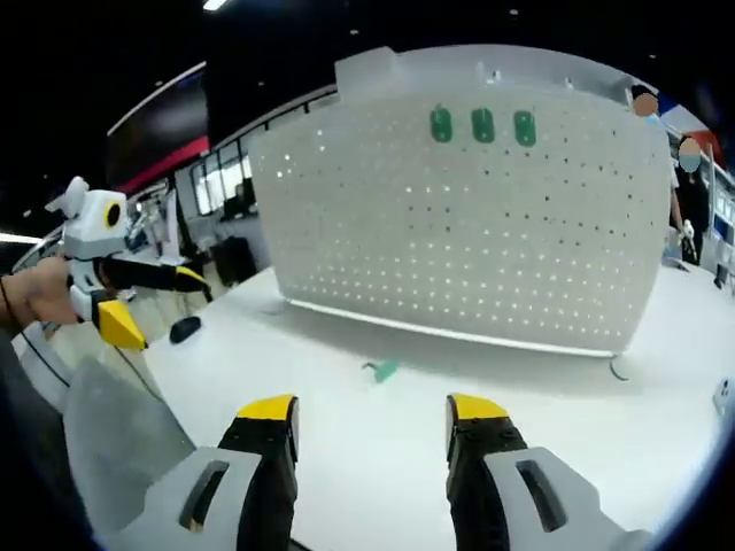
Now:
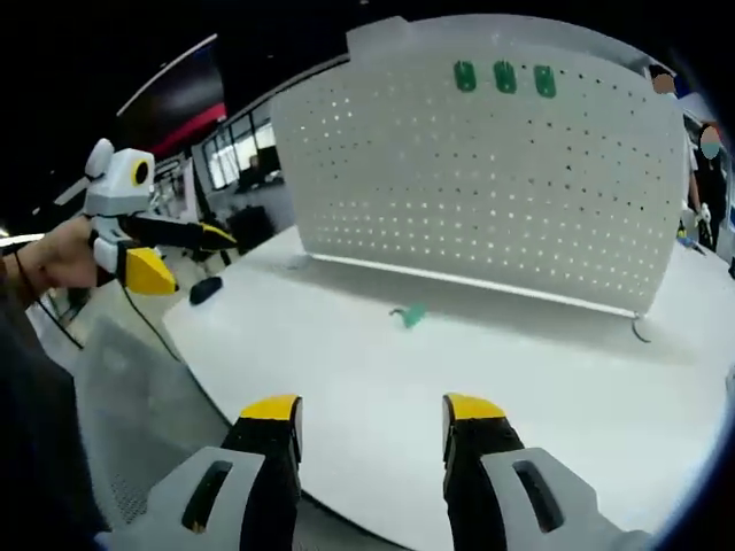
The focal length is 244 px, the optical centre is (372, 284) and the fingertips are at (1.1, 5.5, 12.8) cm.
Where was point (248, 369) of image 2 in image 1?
[226, 415]
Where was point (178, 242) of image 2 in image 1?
[153, 284]
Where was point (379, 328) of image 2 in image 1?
[352, 382]
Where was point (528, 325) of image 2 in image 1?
[500, 374]
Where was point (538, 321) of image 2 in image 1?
[510, 370]
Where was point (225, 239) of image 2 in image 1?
[199, 281]
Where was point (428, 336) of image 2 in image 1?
[400, 391]
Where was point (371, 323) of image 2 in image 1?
[344, 376]
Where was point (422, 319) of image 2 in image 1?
[394, 373]
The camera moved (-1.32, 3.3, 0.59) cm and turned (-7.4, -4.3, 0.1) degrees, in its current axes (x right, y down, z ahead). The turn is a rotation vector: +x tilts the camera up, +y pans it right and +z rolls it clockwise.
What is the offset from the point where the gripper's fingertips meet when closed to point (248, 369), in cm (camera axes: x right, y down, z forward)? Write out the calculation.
Match in image 1: (226, 415)
Lens distortion: too large to triangulate
Estimated depth ≈ 29.4 cm
Right of the camera ≈ -17.2 cm
Down from the camera ≈ 11.9 cm
From the fingertips = (right, down, depth) - fingertips = (-17.2, 11.9, 29.4) - (1.1, 5.5, 12.8) = (-18.3, 6.4, 16.6) cm
If I closed now, would that point be between the fingertips? no
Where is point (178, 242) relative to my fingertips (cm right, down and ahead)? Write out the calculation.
Match in image 1: (153, 284)
Lens distortion: too large to triangulate
Estimated depth ≈ 20.3 cm
Right of the camera ≈ -21.3 cm
Down from the camera ≈ -4.6 cm
From the fingertips = (right, down, depth) - fingertips = (-21.3, -4.6, 20.3) - (1.1, 5.5, 12.8) = (-22.4, -10.1, 7.5) cm
If I closed now, would that point be between the fingertips? no
